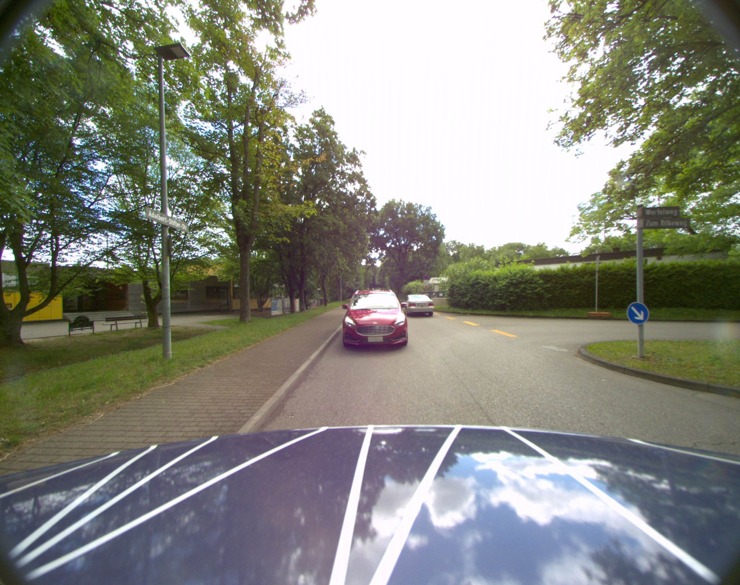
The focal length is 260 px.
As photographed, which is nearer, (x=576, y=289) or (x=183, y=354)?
(x=183, y=354)

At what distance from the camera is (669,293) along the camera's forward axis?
12386mm

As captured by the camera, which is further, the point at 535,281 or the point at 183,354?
the point at 535,281

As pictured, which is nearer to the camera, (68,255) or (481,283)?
(68,255)

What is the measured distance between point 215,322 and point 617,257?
32.0 m

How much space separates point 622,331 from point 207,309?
32.7 metres

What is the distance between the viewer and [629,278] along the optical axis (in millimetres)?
12970

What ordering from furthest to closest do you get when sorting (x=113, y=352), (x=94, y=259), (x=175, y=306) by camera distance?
(x=175, y=306) → (x=94, y=259) → (x=113, y=352)

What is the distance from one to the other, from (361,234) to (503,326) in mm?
9884

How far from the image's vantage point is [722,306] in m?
11.7

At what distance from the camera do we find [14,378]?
762 cm

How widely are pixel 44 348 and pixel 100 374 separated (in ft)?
34.4

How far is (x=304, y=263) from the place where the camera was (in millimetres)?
17282

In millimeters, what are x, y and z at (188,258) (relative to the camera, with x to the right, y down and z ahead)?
(-10600, -2131, 15037)

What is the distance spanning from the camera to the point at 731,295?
38.0 feet

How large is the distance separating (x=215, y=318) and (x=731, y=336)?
30.0m

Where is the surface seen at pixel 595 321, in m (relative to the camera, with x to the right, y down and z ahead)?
(10.94, 1.27, 12.72)

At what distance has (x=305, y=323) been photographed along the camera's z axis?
42.0 feet

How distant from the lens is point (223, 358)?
6073 mm

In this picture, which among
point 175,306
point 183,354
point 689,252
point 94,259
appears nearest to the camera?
point 183,354

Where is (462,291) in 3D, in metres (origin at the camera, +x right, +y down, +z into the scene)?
(6.34, -0.30, 18.07)

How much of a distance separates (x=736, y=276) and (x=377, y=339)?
16736mm

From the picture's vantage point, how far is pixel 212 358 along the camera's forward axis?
19.5ft
